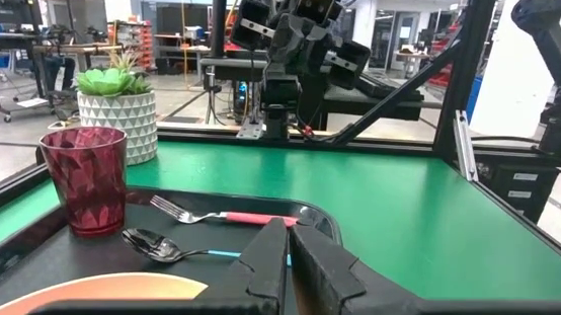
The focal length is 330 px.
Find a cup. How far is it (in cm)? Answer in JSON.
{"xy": [84, 179], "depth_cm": 38.4}
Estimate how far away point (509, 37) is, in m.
3.15
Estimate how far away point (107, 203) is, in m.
0.41
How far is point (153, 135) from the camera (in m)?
0.69
